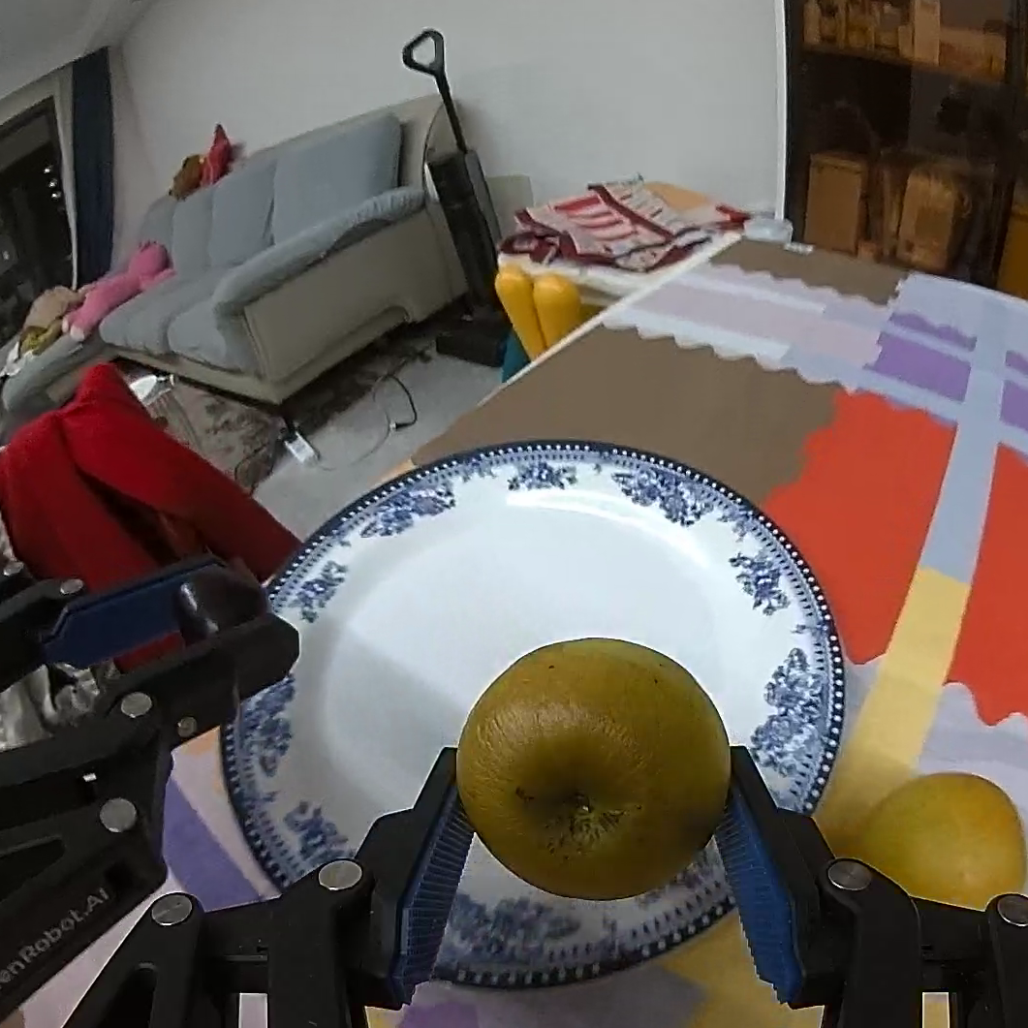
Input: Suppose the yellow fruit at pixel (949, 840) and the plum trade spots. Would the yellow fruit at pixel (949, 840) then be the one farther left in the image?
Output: Yes
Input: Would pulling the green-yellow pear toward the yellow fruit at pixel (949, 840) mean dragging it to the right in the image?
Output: Yes
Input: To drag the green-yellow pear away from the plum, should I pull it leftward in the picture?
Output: No
